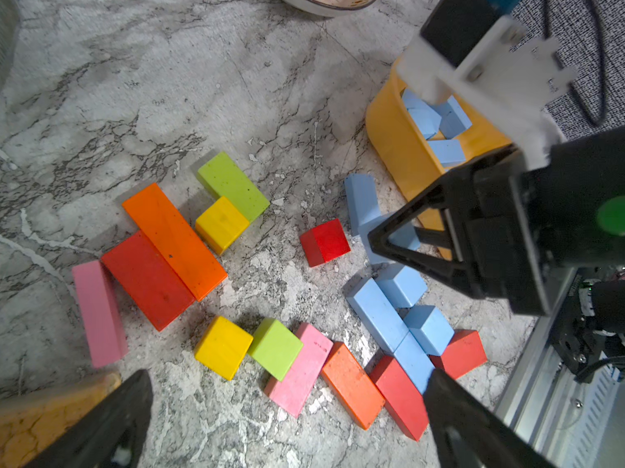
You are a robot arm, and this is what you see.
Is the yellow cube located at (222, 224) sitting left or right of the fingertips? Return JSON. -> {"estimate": "left"}
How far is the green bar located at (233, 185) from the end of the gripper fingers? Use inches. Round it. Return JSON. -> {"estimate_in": 6}
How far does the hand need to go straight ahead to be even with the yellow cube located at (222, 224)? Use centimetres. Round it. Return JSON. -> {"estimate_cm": 12}
